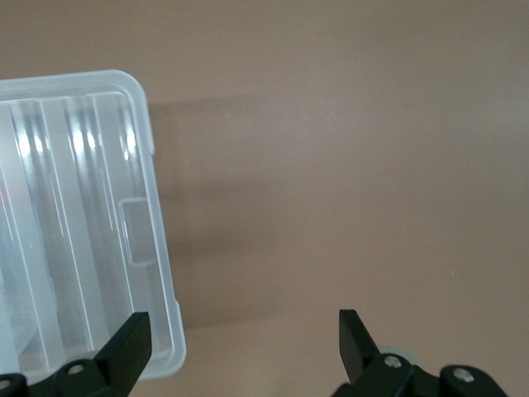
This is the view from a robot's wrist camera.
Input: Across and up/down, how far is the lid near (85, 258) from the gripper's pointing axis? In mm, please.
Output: left by 268, then down by 70
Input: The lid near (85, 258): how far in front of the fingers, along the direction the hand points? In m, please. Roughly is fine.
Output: 0.33
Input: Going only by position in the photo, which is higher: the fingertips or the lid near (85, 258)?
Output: the lid near (85, 258)
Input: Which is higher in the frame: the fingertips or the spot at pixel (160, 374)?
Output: the fingertips
